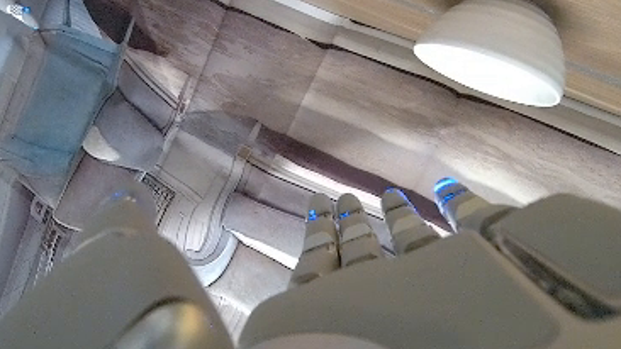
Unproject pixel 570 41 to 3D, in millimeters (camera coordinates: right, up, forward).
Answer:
(256, 121, 378)

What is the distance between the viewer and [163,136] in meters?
0.757

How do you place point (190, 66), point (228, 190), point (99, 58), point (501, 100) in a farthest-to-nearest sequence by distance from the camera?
point (99, 58)
point (190, 66)
point (228, 190)
point (501, 100)

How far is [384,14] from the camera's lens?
1.796 ft

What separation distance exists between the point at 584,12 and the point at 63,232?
0.942 meters

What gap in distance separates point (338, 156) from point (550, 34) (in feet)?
1.123

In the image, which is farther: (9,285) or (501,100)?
(9,285)

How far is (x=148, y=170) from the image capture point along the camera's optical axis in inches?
29.91

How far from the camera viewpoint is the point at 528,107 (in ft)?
1.837

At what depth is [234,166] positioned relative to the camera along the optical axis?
67.7 cm

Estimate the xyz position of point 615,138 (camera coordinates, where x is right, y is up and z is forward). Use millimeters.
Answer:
(418, 47, 533)

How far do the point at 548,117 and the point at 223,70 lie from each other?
1.825 ft

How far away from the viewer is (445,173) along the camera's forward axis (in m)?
0.577

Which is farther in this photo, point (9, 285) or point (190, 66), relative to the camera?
point (9, 285)

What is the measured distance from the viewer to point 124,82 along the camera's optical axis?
0.766 metres

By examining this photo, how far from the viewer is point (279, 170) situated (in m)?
0.640

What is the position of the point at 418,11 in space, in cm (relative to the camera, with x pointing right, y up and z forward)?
(13.5, 19.0, 47.7)

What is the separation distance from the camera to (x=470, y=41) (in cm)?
31.8

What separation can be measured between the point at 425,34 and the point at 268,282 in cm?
53.2

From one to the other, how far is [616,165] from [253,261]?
59.1 cm

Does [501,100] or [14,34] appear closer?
[501,100]

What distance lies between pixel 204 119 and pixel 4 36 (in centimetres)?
53.6

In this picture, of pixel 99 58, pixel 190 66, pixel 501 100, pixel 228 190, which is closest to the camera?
pixel 501 100
